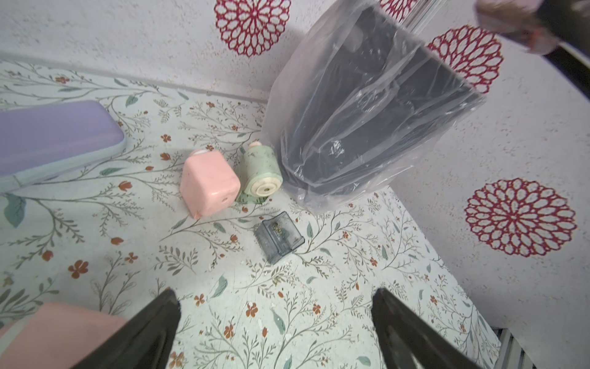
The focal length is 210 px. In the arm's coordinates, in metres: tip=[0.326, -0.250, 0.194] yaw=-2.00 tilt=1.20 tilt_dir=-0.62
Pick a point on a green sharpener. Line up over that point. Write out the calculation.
Green sharpener: pixel (260, 170)
Where the gripper would land: (205, 337)
Gap right in the picture ≈ 0.024 m
Gap up in the picture ≈ 0.179 m
Picture right, in the arm's axes = (cos(yaw), sin(yaw)) = (cos(-2.00), sin(-2.00)) = (-0.416, -0.909)
Picture up, in the arm's axes = (-sin(yaw), cos(yaw)) = (0.909, -0.416)
Move = gap right × picture right + gap up × picture up = 0.024 × (-0.416, -0.909) + 0.179 × (0.909, -0.416) = (0.153, -0.096) m
Target = tip + move = (0.326, -0.250) + (0.153, -0.096) = (0.479, -0.346) m
Distance to move = √(0.153² + (-0.096)²) = 0.181 m
Lined up already (within 0.02 m)? 0.181 ≥ 0.02, so no
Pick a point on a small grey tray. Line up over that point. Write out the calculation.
Small grey tray: pixel (278, 236)
Where the gripper would land: (205, 337)
Gap right in the picture ≈ 0.085 m
Gap up in the picture ≈ 0.126 m
Picture right, in the arm's axes = (cos(yaw), sin(yaw)) = (cos(-2.00), sin(-2.00)) = (-0.416, -0.909)
Picture up, in the arm's axes = (-sin(yaw), cos(yaw)) = (0.909, -0.416)
Move = gap right × picture right + gap up × picture up = 0.085 × (-0.416, -0.909) + 0.126 × (0.909, -0.416) = (0.079, -0.130) m
Target = tip + move = (0.326, -0.250) + (0.079, -0.130) = (0.405, -0.380) m
Distance to move = √(0.079² + (-0.130)²) = 0.152 m
Lined up already (within 0.02 m)? 0.152 ≥ 0.02, so no
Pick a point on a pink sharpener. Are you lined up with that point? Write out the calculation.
Pink sharpener: pixel (209, 185)
Where the gripper would land: (205, 337)
Gap right in the picture ≈ -0.039 m
Gap up in the picture ≈ 0.135 m
Picture right, in the arm's axes = (cos(yaw), sin(yaw)) = (cos(-2.00), sin(-2.00)) = (-0.416, -0.909)
Picture up, in the arm's axes = (-sin(yaw), cos(yaw)) = (0.909, -0.416)
Move = gap right × picture right + gap up × picture up = -0.039 × (-0.416, -0.909) + 0.135 × (0.909, -0.416) = (0.139, -0.021) m
Target = tip + move = (0.326, -0.250) + (0.139, -0.021) = (0.465, -0.271) m
Distance to move = √(0.139² + (-0.021)²) = 0.141 m
Lined up (within 0.02 m)? 0.141 ≥ 0.02, so no
